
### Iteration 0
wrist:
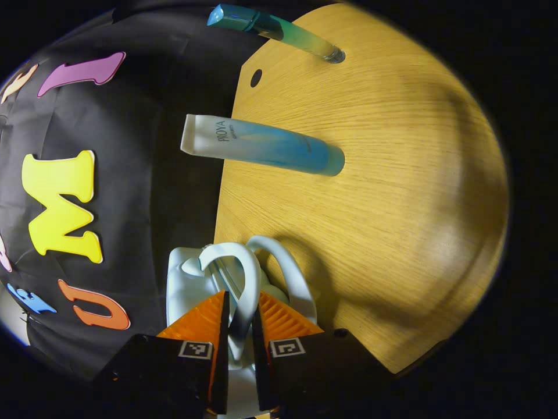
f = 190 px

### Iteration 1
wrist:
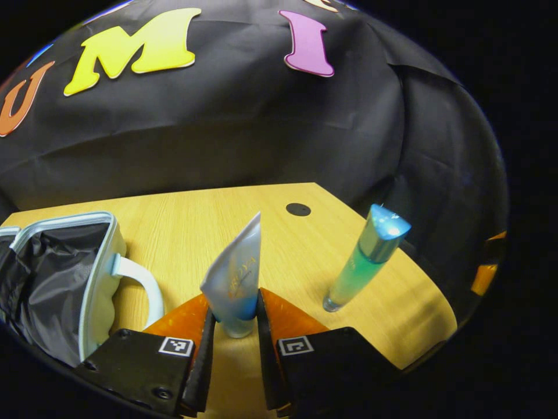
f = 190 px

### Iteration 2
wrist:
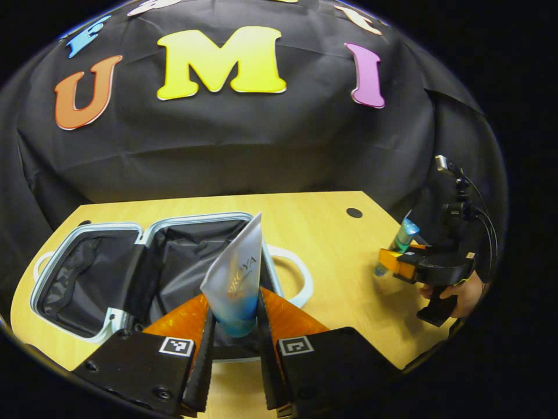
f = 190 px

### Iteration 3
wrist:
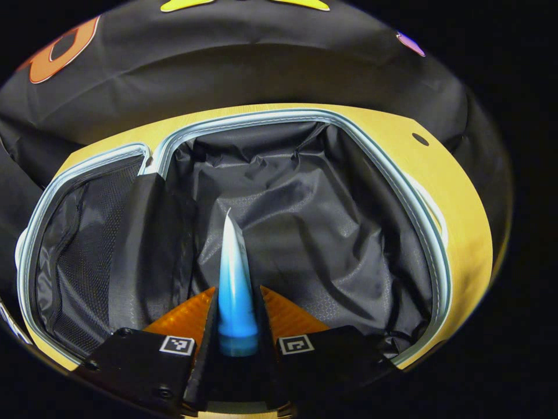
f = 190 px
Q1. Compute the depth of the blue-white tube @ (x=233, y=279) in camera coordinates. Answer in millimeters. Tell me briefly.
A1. I'd say 123 mm.

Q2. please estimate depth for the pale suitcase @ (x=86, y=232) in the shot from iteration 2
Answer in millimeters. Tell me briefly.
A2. The depth is 244 mm.

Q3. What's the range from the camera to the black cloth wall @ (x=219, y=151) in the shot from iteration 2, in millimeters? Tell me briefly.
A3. 462 mm from the camera.

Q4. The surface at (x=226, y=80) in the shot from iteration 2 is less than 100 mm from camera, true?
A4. No.

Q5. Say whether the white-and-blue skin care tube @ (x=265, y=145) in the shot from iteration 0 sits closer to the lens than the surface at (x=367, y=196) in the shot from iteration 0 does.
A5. Yes.

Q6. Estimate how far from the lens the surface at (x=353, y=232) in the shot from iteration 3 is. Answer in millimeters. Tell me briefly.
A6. Maybe 190 mm.

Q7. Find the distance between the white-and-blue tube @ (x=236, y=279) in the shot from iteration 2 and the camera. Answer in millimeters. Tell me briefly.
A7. 96 mm, roughly.

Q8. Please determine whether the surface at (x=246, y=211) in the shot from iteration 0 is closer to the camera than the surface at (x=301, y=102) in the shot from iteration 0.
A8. No.

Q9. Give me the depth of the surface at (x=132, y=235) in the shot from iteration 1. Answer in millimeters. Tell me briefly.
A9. Somewhere near 238 mm.

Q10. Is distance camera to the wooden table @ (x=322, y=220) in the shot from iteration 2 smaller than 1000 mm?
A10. Yes.

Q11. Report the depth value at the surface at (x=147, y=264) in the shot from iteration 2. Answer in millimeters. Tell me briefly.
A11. The camera is 242 mm from the surface at (x=147, y=264) in the shot from iteration 2.

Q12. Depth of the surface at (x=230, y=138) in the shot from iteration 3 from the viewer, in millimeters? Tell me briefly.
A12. Approximately 212 mm.

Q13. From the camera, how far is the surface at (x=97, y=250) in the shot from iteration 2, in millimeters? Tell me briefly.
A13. The depth is 239 mm.

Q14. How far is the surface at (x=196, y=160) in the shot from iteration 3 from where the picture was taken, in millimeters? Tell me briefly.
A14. About 219 mm from the camera.

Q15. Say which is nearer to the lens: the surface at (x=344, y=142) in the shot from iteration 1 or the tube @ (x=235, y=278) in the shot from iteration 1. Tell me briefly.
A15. The nearer one is the tube @ (x=235, y=278) in the shot from iteration 1.

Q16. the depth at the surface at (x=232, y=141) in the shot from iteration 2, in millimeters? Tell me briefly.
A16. The depth is 454 mm.

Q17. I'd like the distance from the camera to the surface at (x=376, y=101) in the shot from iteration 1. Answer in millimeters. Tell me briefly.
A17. Its depth is about 406 mm.

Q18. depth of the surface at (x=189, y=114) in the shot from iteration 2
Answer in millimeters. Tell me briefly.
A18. Roughly 383 mm.

